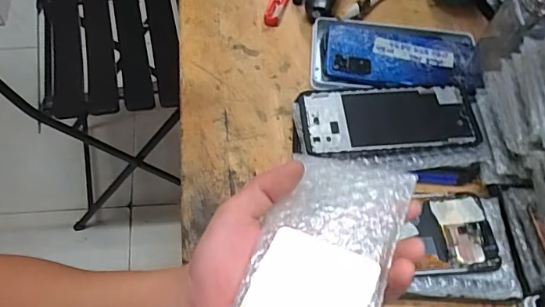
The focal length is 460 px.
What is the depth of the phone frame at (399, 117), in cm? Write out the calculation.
Endpoints: (294, 126), (475, 117)
Real size ≈ 17.2 cm
Size in the image = √((475 − 294)² + (126 − 117)²) = 181 px
Distance = focal length × real size ÷ size in the image = 460 × 17.2 ÷ 181 = 43.7 cm
